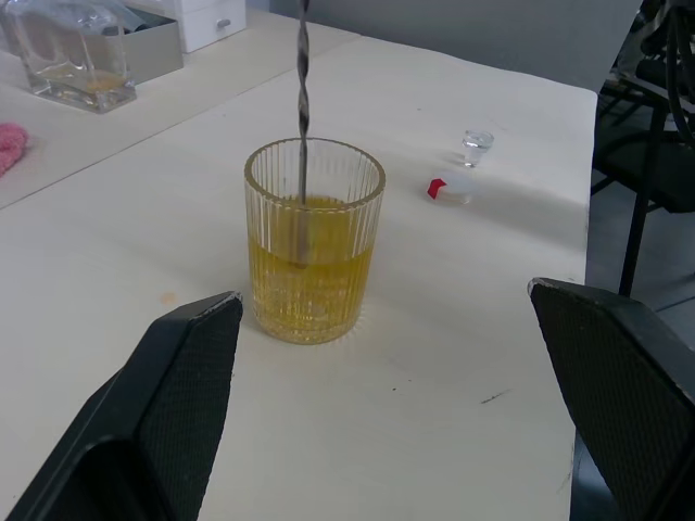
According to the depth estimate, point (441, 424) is 213 mm from the camera.
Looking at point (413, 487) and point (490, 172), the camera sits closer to point (413, 487).
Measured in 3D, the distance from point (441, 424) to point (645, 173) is 1247 mm.
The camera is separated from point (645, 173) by 1149 mm.
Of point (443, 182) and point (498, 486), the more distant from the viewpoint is point (443, 182).
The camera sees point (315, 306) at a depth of 224 mm.
